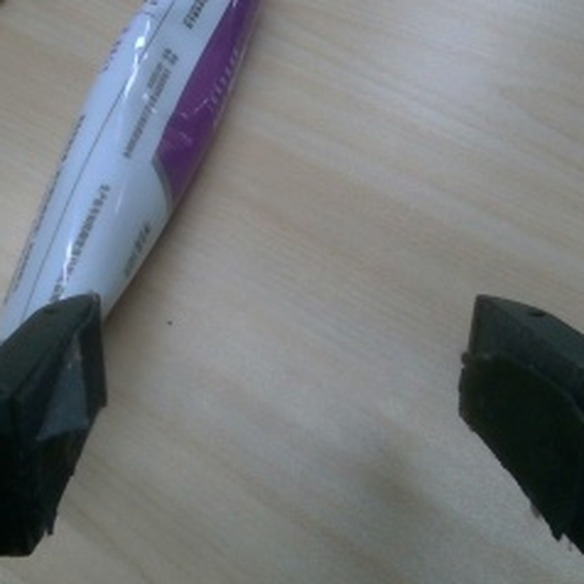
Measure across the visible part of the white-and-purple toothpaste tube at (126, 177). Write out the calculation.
True size ≈ 3.1 cm
Edge pixels: (66, 150), (178, 201)
Size in the image = √((178 - 66)² + (201 - 150)²) = 123 px
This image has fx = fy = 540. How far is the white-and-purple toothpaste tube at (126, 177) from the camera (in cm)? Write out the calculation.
Depth = focal length · true size / size in the image = 540 · 3.1 / 123 = 13.6 cm
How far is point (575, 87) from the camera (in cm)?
18.9
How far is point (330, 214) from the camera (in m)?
0.16
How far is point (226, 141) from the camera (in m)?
0.18
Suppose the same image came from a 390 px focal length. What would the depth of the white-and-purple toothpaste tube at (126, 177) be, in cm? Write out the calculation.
Depth = focal length · true size / size in the image = 390 · 3.1 / 123 = 9.8 cm
